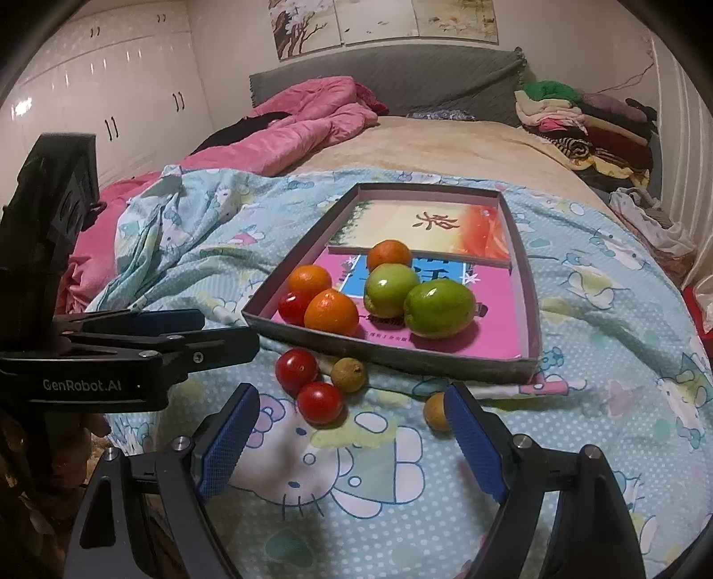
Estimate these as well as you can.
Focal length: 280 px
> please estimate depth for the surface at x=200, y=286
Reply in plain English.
About 30.6 cm.
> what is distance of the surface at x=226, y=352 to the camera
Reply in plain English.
12.0 cm.
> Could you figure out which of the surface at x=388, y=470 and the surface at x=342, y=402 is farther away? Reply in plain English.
Looks like the surface at x=342, y=402.
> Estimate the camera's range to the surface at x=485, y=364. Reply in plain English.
About 14.9 cm from the camera.
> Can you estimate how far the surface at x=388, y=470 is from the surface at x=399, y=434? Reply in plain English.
That's roughly 2.5 cm.
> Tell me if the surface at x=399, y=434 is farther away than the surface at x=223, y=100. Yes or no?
No
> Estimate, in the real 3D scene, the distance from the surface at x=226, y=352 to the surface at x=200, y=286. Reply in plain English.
They're about 23.4 cm apart.
